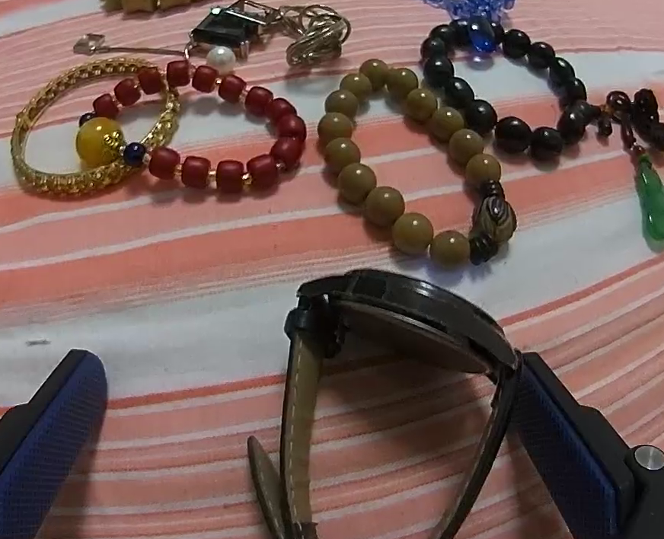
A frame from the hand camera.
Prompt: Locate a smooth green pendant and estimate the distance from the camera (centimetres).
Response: (656,206), 14 cm

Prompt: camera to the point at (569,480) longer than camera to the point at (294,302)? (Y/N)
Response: N

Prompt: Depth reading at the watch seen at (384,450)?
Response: about 11 cm

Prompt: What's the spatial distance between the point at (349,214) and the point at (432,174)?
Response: about 3 cm

